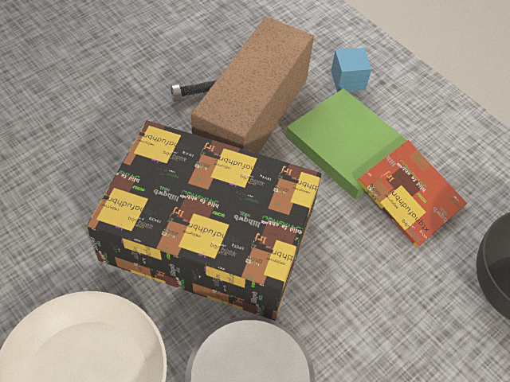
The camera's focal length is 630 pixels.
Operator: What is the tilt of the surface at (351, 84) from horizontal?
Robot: approx. 90°
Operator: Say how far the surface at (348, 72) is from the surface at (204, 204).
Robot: approx. 0.206 m
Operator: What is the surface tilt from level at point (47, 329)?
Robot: approx. 41°
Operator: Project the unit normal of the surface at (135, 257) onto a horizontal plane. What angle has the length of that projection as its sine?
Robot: approx. 90°
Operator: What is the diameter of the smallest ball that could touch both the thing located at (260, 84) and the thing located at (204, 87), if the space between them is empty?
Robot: approx. 0.007 m
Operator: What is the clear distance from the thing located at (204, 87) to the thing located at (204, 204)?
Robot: approx. 0.065 m
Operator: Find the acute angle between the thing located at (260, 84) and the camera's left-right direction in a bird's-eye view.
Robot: approx. 62°
